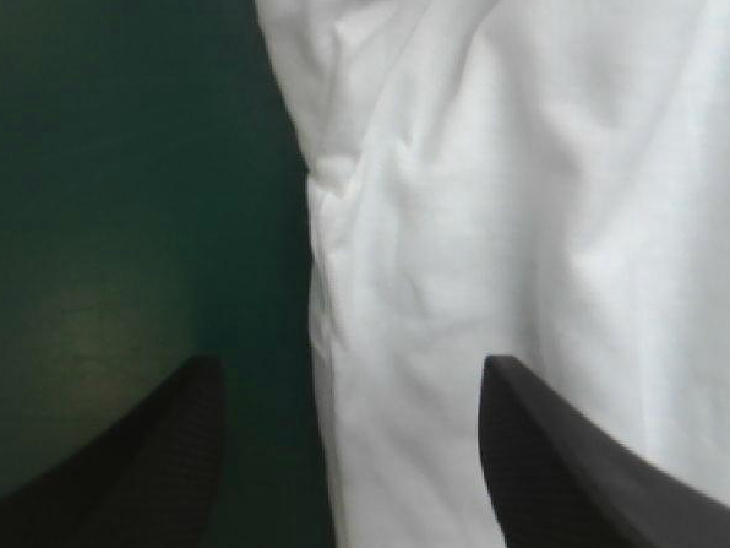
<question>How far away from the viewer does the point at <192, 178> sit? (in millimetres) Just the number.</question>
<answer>142</answer>
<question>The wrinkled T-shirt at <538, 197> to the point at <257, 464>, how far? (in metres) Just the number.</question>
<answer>0.093</answer>
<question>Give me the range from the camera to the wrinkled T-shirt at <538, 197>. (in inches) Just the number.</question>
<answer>5.5</answer>
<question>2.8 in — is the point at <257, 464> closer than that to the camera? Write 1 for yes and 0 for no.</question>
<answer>0</answer>
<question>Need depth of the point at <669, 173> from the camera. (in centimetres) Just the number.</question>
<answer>14.4</answer>
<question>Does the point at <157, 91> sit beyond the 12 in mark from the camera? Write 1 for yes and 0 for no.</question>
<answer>0</answer>
